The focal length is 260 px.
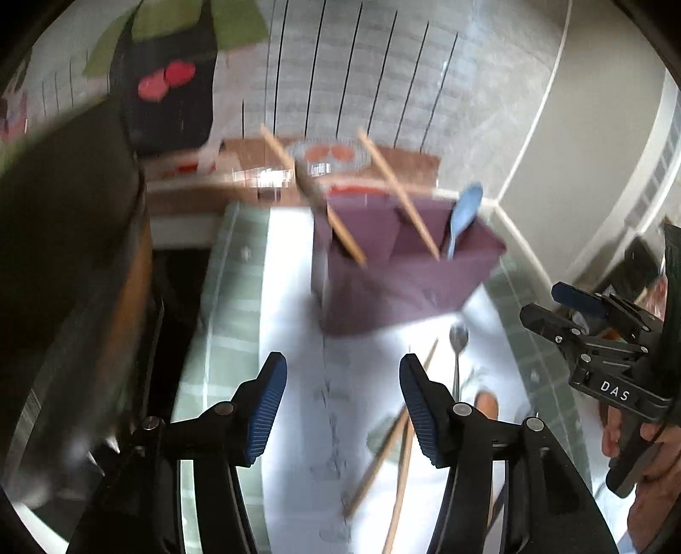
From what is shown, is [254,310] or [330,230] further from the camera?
[254,310]

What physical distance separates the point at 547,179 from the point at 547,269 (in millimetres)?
139

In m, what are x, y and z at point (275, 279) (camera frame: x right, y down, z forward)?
(-0.075, -0.010, 0.291)

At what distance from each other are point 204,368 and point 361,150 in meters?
0.320

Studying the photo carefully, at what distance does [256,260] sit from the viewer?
0.988 feet

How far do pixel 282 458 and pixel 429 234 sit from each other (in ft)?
0.883

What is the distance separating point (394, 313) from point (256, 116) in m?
0.284

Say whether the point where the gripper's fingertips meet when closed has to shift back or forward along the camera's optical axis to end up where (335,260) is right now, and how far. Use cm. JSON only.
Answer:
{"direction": "forward", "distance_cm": 4.9}

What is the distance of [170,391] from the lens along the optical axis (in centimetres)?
18.8

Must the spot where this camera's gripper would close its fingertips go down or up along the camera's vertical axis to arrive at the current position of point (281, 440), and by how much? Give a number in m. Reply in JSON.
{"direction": "down", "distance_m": 0.092}

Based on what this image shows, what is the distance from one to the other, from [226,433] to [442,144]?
0.401 m

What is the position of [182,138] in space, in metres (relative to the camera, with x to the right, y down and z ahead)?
(-0.211, -0.198, 0.259)

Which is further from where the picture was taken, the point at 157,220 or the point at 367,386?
the point at 157,220

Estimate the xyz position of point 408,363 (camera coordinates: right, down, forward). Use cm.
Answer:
(2.8, 3.2, 10.5)

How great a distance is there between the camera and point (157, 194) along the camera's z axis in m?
0.306

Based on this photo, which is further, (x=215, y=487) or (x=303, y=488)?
(x=303, y=488)

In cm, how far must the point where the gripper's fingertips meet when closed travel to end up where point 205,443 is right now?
8.3

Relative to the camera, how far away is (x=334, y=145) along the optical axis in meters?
0.311

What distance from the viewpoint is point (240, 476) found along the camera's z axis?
0.156 metres

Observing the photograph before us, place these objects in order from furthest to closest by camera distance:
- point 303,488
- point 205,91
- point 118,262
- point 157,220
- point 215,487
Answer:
point 157,220 > point 205,91 > point 303,488 > point 118,262 > point 215,487

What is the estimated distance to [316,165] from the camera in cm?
33.1

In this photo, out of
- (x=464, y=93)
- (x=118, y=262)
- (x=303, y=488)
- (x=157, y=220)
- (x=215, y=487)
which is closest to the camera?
(x=215, y=487)

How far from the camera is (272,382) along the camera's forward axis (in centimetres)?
9.6

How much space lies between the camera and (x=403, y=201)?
0.217 meters

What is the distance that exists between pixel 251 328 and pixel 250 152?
8.99 inches

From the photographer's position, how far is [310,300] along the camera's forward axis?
0.282 m

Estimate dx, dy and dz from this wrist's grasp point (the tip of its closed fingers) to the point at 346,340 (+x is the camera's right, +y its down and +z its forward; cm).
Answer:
(0.5, 1.8, 12.9)
